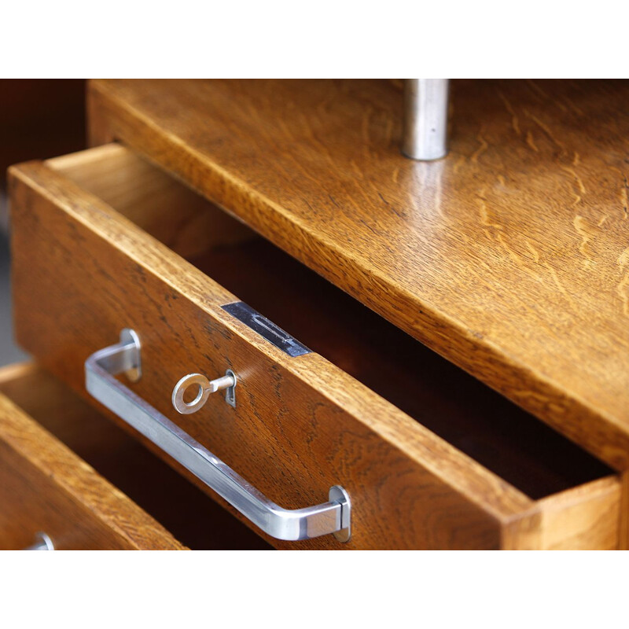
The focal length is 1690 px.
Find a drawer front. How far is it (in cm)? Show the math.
Location: (275, 388)
Endpoints: (16, 237), (615, 544)
Apparent size = sqrt((615 - 16)^2 + (544 - 237)^2) = 673 px
Actual size ≈ 34.9 cm
Depth = focal length * actual size / apparent size = 1690 * 34.9 / 673 = 87.6 cm
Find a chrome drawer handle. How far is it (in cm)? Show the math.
Location: (200, 455)
Endpoints: (85, 363), (347, 540)
Apparent size = sqrt((347 - 85)^2 + (540 - 363)^2) = 316 px
Actual size ≈ 16.0 cm
Depth = focal length * actual size / apparent size = 1690 * 16.0 / 316 = 85.6 cm
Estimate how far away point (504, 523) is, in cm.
73.4
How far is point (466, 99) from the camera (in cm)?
108.0
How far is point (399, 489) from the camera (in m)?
0.790
